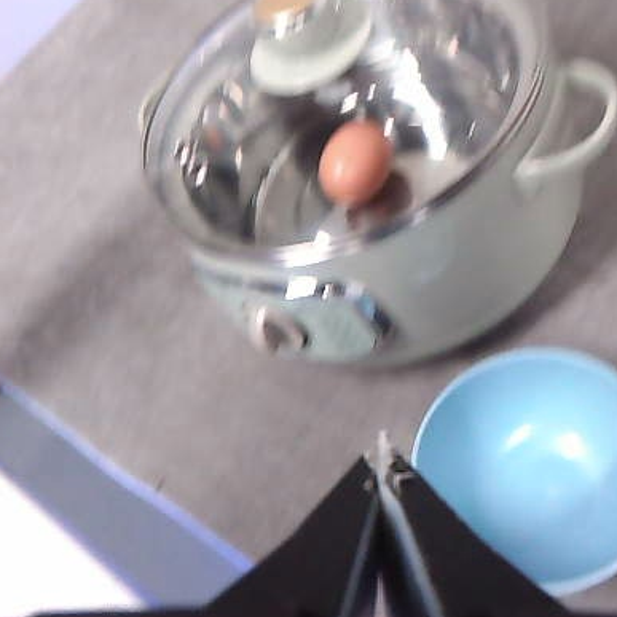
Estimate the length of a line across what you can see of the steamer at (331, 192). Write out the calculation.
Actual size ≈ 23.2 cm
Endpoints: (209, 293), (545, 18)
Apparent size = √((545 − 209)² + (293 − 18)²) = 434 px
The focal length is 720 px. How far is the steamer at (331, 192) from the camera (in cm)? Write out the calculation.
Depth = focal length × actual size ÷ apparent size = 720 × 23.2 ÷ 434 = 38.5 cm
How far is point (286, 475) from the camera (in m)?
0.447
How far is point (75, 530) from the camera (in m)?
0.492
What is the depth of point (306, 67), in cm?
37.2
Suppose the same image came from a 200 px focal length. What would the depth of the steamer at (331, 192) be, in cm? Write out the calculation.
Depth = focal length × actual size ÷ apparent size = 200 × 23.2 ÷ 434 = 10.7 cm
